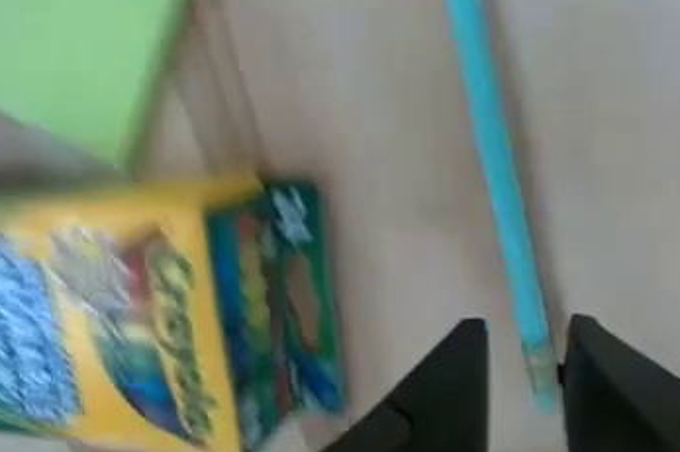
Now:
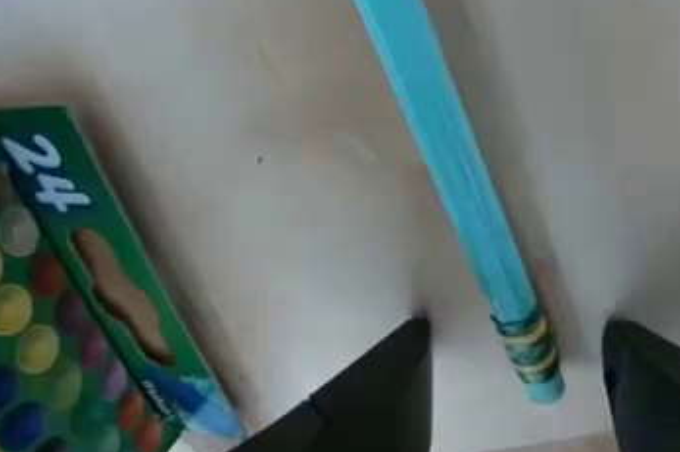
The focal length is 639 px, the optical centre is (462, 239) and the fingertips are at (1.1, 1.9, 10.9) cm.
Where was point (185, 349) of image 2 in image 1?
[328, 342]
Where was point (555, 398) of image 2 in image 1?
[552, 415]
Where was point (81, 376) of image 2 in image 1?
[269, 344]
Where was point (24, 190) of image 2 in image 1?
[279, 228]
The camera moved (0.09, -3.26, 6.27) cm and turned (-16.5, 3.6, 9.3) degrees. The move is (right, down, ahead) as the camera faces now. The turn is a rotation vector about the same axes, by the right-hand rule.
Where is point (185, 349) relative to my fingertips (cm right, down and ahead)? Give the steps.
Match in image 1: (328, 342)
Lens distortion: small
Corrected for the turn = (328, 342) rotated by (16.5, -3.6, -9.3) degrees = (290, 181)
Parallax in y = 181 − 349 = -168 px
Pixels from centre = 181 − 239 = -58 px
Depth = (focal length × move down − pixels from centre × move ahead) ÷ parallax = (639 × (-3.26) − (-58) × 6.27) ÷ (-168) = (-2083.14 − (-363.66)) ÷ (-168) = -1719.48 ÷ (-168) = 10.2 cm
Right of the camera = (x − centre x) × depth ÷ focal length = (185 − 462) × 10.2 ÷ 639 = -4.4 cm
Down from the camera = (y − centre y) × depth ÷ focal length = (349 − 239) × 10.2 ÷ 639 = 1.8 cm
Offset = (right, down, depth) − fingertips = (-4.4, 1.8, 10.2) − (1.1, 1.9, 10.9) = (-5.5, -0.1, -0.7) cm
Would closing now pinch that exact spot? no
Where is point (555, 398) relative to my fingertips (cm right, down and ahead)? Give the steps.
Match in image 1: (552, 415)
Lens distortion: small
Corrected for the turn = (552, 415) rotated by (16.5, -3.6, -9.3) degrees = (520, 214)
Parallax in y = 214 − 398 = -184 px
Pixels from centre = 214 − 239 = -25 px
Depth = (focal length × move down − pixels from centre × move ahead) ÷ parallax = (639 × (-3.26) − (-25) × 6.27) ÷ (-184) = (-2083.14 − (-156.75)) ÷ (-184) = -1926.39 ÷ (-184) = 10.5 cm
Right of the camera = (x − centre x) × depth ÷ focal length = (555 − 462) × 10.5 ÷ 639 = 1.5 cm
Down from the camera = (y − centre y) × depth ÷ focal length = (398 − 239) × 10.5 ÷ 639 = 2.6 cm
Offset = (right, down, depth) − fingertips = (1.5, 2.6, 10.5) − (1.1, 1.9, 10.9) = (0.4, 0.7, -0.4) cm
Would closing now pinch that exact spot? yes
